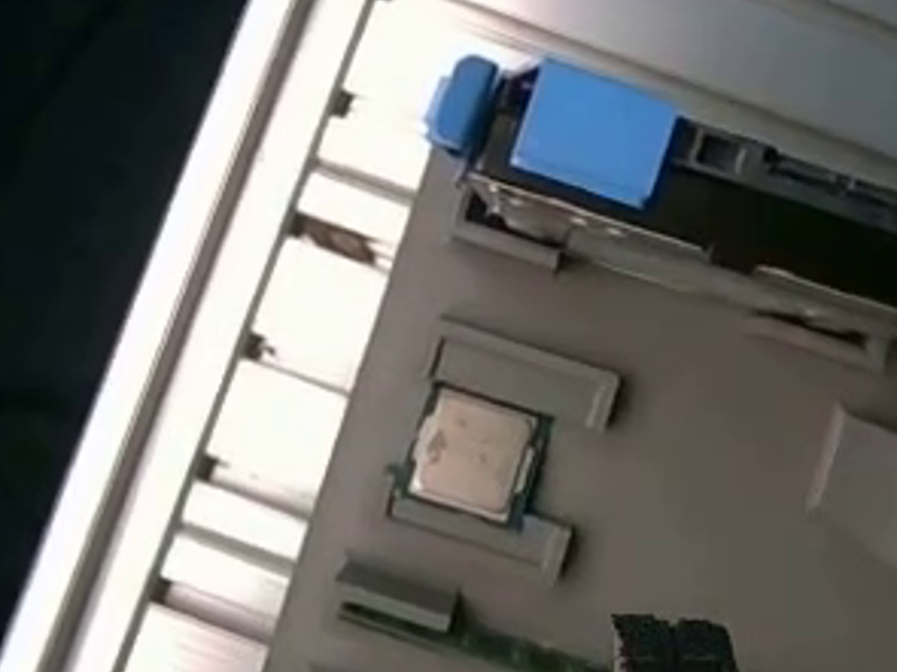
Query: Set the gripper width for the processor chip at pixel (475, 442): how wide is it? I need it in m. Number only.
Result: 0.033
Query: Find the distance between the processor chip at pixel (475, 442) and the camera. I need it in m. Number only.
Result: 0.354
